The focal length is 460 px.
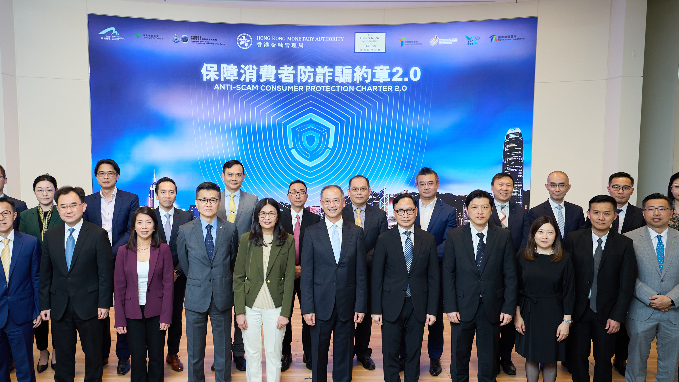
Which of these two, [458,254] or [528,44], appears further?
[528,44]

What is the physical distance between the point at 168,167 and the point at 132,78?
4.06ft

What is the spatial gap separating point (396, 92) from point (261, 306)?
3999 millimetres

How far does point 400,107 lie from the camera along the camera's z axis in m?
6.45

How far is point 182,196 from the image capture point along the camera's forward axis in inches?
246

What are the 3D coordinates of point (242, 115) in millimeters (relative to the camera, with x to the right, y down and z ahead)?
(-1334, -1038, 6338)

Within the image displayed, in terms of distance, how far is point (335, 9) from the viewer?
6.34 m

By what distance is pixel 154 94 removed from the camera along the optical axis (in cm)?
610

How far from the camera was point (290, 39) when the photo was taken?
20.8 ft

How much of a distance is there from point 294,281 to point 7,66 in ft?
15.3

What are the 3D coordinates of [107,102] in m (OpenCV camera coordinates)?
(-3.03, -1.15, 5.93)

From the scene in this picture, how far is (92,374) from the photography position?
3346mm

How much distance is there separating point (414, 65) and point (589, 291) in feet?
12.6

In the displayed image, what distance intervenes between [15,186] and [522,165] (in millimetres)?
6429

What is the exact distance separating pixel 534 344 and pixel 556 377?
22.8 inches

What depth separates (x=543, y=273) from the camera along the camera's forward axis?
11.3ft

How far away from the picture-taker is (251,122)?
6.37m

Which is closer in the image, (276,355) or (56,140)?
(276,355)

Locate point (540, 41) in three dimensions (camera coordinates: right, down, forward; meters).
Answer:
(2.57, -1.92, 6.25)

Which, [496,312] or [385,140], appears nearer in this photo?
[496,312]

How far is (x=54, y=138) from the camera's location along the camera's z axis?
5.72 meters
